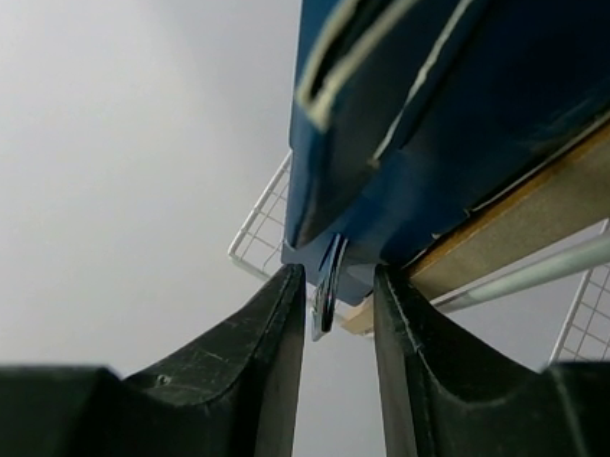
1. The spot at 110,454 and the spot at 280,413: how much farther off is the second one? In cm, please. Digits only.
6.2
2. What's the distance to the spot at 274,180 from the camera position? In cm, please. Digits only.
29.6
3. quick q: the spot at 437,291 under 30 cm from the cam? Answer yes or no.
yes
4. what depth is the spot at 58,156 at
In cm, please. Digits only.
63.7
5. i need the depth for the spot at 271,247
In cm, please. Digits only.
29.1
